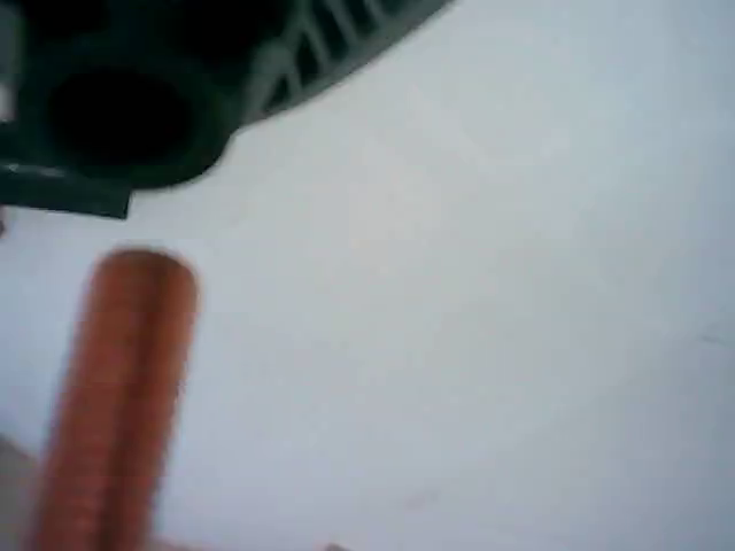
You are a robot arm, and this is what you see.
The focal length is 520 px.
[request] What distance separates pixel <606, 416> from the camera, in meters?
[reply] roughly 0.232 meters
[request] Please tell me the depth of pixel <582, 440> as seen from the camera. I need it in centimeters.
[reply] roughly 22.6 centimeters
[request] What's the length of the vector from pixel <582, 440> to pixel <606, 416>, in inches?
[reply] roughly 0.7 inches
